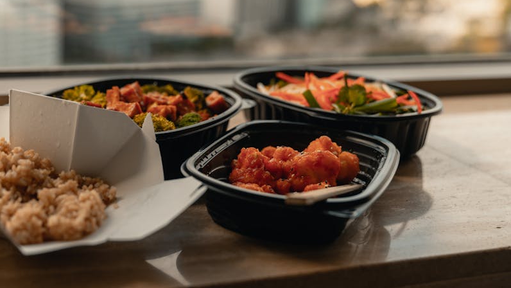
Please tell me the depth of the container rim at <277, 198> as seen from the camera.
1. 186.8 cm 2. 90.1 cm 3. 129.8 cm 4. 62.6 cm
4. 62.6 cm
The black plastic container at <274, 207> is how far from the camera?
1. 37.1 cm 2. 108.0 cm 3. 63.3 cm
3. 63.3 cm
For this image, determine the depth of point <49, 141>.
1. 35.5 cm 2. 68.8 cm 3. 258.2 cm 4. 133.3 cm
2. 68.8 cm
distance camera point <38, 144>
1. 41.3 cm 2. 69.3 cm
2. 69.3 cm
